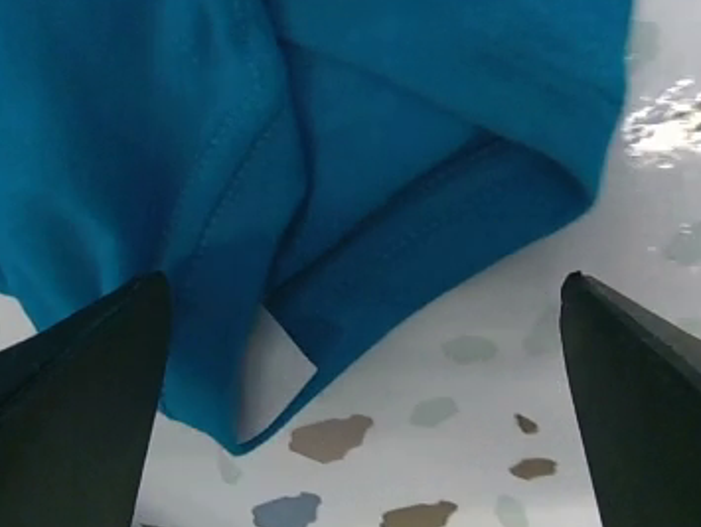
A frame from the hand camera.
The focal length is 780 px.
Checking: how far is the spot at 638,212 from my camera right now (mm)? 152 millimeters
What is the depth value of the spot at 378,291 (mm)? 161 millimeters
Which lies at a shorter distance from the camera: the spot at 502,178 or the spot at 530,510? the spot at 502,178
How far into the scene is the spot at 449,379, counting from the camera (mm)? 174 millimeters
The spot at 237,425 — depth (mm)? 182 millimeters
